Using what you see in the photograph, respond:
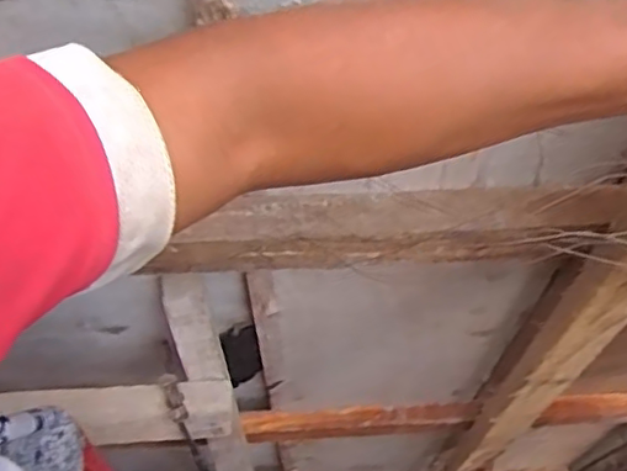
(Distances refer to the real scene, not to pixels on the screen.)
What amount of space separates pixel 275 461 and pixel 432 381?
2.303 ft

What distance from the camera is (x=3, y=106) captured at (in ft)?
0.85

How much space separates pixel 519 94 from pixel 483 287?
0.46m

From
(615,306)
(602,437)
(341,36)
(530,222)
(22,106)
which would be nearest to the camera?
(22,106)

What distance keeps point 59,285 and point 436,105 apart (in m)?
0.17

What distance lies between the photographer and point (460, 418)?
42.71 inches

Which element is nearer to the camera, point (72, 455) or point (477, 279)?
point (72, 455)

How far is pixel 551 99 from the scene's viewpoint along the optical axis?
316 millimetres

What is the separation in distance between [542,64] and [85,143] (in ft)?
0.62

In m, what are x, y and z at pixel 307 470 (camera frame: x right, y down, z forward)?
(-0.013, 0.479, 1.485)

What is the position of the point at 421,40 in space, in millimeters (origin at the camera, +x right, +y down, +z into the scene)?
(45, -82, 305)

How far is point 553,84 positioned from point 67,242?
8.20 inches

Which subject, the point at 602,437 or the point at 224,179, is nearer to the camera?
the point at 224,179

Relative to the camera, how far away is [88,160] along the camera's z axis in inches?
10.47

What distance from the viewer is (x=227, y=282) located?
0.74 m

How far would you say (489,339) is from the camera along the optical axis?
0.88 meters

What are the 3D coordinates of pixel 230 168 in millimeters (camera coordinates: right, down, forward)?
(-35, -29, 310)

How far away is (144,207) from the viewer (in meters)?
0.28

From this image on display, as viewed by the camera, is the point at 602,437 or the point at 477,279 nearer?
the point at 477,279

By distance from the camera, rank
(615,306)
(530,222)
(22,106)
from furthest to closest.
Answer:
1. (615,306)
2. (530,222)
3. (22,106)

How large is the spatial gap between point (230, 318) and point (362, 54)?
0.58m

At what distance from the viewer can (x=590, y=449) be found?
1.38 metres

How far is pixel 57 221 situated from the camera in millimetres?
262
